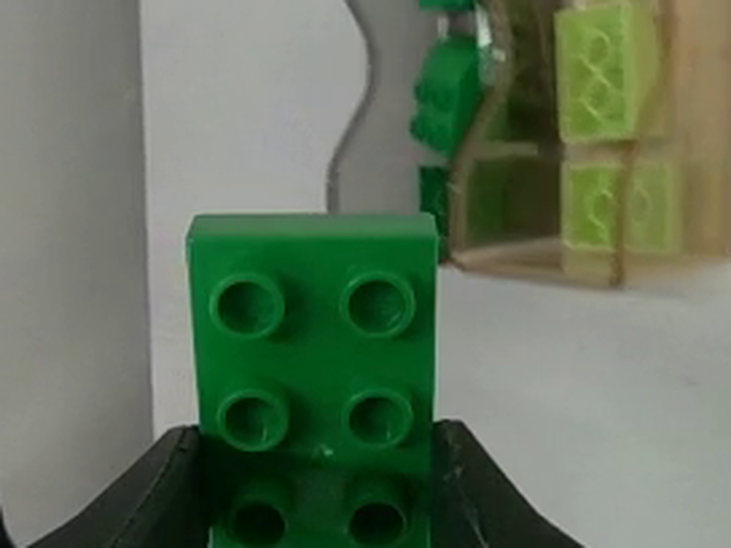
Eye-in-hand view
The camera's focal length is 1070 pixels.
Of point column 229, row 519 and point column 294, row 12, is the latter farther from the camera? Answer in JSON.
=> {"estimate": true}
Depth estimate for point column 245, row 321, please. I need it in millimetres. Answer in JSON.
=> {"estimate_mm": 136}
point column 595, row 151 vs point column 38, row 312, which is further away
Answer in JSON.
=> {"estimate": "point column 38, row 312"}
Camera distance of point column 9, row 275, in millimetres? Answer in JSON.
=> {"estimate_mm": 784}
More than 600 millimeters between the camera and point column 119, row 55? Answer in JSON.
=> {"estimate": true}
